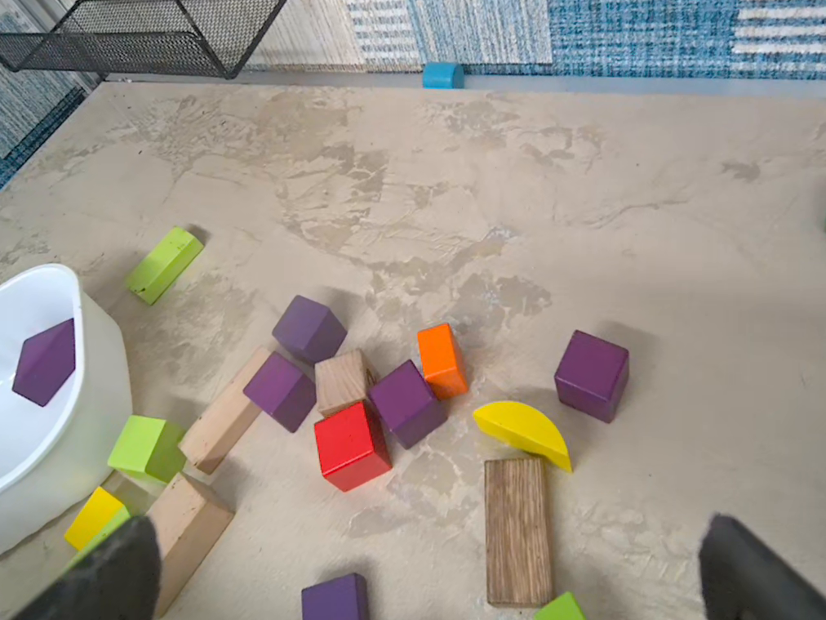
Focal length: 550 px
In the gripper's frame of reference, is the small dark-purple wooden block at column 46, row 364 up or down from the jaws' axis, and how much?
169 mm down.
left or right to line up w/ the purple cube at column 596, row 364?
Right.
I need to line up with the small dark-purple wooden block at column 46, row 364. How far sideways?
289 mm to the left.
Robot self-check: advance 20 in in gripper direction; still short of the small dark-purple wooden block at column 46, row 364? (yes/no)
No.
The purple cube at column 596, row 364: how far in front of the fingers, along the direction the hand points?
166 mm.
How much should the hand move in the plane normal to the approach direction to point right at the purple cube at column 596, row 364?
83 mm to the right / 91 mm down.
